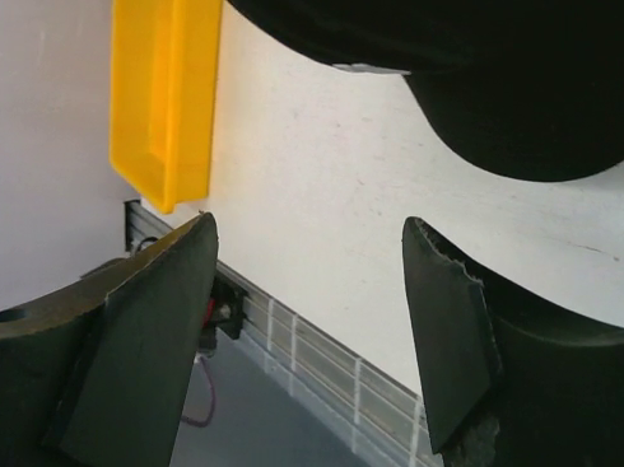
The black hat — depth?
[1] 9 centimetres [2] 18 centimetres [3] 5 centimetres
2
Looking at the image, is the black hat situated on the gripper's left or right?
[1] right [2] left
1
